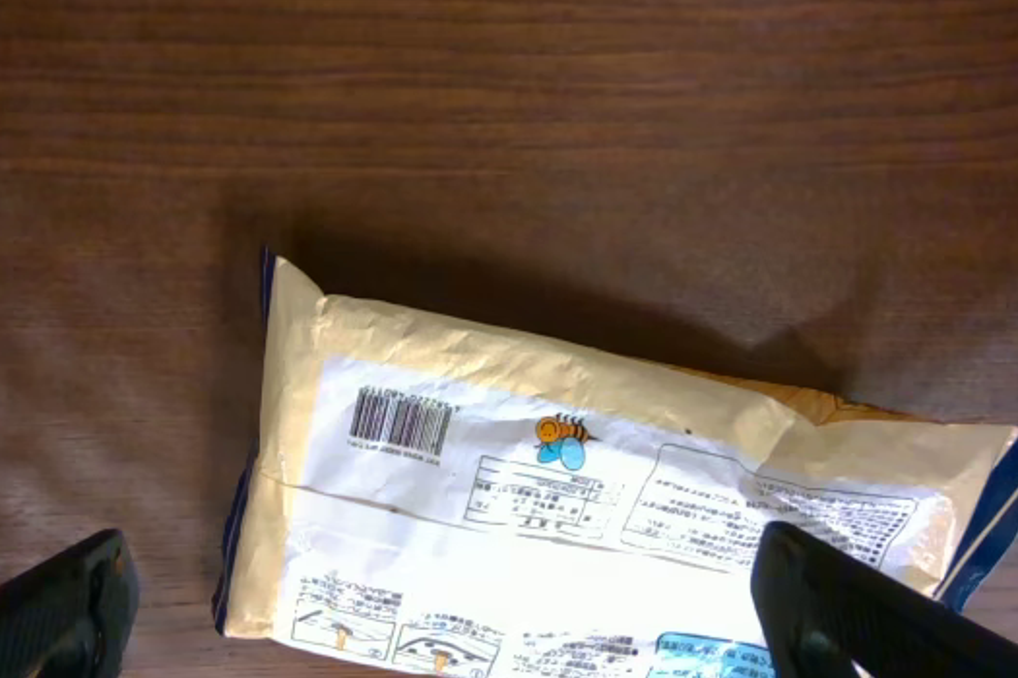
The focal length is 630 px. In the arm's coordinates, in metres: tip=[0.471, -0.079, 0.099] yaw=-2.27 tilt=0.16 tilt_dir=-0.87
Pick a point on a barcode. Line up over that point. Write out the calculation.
Barcode: pixel (398, 421)
Where the gripper would land: (439, 388)
Offset right in the picture ≈ -0.011 m
Offset up in the picture ≈ -0.010 m
Picture right, in the arm's axes = (cos(yaw), sin(yaw)) = (cos(-2.27), sin(-2.27)) = (-0.644, -0.765)
Picture up, in the arm's axes = (-sin(yaw), cos(yaw)) = (0.765, -0.644)
Move = offset right × picture right + offset up × picture up = -0.011 × (-0.644, -0.765) + (-0.010) × (0.765, -0.644) = (-0.001, 0.015) m
New position = tip + move = (0.471, -0.079) + (-0.001, 0.015) = (0.470, -0.064) m
Distance to move = √((-0.001)² + 0.015²) = 0.015 m
Lined up before the move (within 0.02 m)? 0.015 < 0.02, so yes
